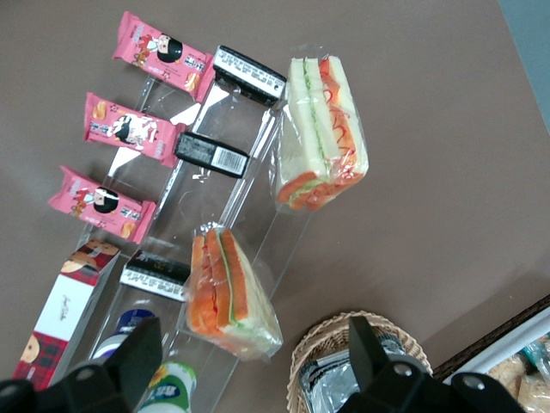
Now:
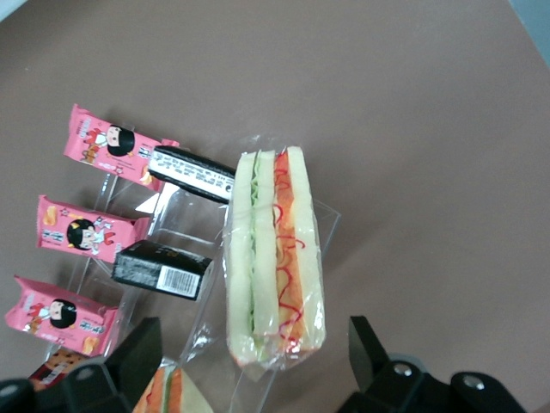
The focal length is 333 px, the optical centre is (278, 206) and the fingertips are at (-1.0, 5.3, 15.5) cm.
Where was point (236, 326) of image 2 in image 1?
[311, 155]
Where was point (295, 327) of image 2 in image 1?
[350, 157]
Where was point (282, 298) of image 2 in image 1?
[339, 143]
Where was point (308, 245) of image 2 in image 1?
[352, 117]
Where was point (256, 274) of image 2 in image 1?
[320, 128]
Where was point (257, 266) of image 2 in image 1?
[320, 123]
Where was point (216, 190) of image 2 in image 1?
[267, 88]
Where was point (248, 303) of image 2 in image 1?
[317, 143]
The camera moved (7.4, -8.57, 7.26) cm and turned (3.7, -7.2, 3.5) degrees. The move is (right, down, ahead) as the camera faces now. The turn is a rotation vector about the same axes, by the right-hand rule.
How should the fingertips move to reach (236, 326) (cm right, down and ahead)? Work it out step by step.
In image 1: (311, 155)
Lens distortion: small
With the camera's turn undone = (311, 155) rotated by (-3.7, 7.2, -3.5) degrees = (351, 173)
Disparity in y = 173 - 326 = -153 px
Pixels from centre = 173 - 206 = -33 px
Depth = (focal length × move down - pixels from centre × move ahead) / disparity = (333 × (-8.57) - (-33) × 7.26) / (-153) = (-2853.81 - (-239.58)) / (-153) = -2614.23 / (-153) = 17.1 cm
Right of the camera = (x - centre x) × depth / focal length = (236 - 278) × 17.1 / 333 = -2.2 cm
Down from the camera = (y - centre y) × depth / focal length = (326 - 206) × 17.1 / 333 = 6.2 cm
From the fingertips = (right, down, depth) - fingertips = (-2.2, 6.2, 17.1) - (-1.0, 5.3, 15.5) = (-1.2, 0.9, 1.6) cm
Between the fingers? maybe
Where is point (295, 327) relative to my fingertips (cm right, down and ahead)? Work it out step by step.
In image 1: (350, 157)
Lens distortion: small
With the camera's turn undone = (350, 157) rotated by (-3.7, 7.2, -3.5) degrees = (392, 172)
Disparity in y = 172 - 327 = -155 px
Pixels from centre = 172 - 206 = -34 px
Depth = (focal length × move down - pixels from centre × move ahead) / disparity = (333 × (-8.57) - (-34) × 7.26) / (-155) = (-2853.81 - (-246.84)) / (-155) = -2606.97 / (-155) = 16.8 cm
Right of the camera = (x - centre x) × depth / focal length = (295 - 278) × 16.8 / 333 = 0.9 cm
Down from the camera = (y - centre y) × depth / focal length = (327 - 206) × 16.8 / 333 = 6.1 cm
From the fingertips = (right, down, depth) - fingertips = (0.9, 6.1, 16.8) - (-1.0, 5.3, 15.5) = (1.9, 0.8, 1.3) cm
Between the fingers? maybe
